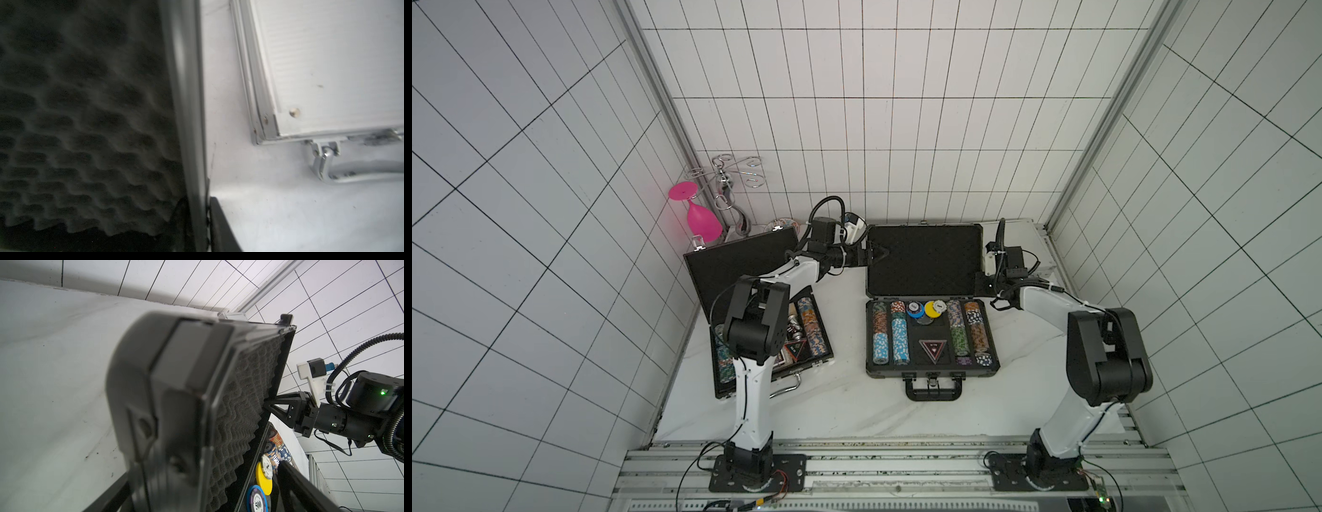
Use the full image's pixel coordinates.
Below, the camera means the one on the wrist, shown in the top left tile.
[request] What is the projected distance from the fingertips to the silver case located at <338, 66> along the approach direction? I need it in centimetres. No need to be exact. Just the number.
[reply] 5
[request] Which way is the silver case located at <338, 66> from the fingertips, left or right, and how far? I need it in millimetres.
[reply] right by 107
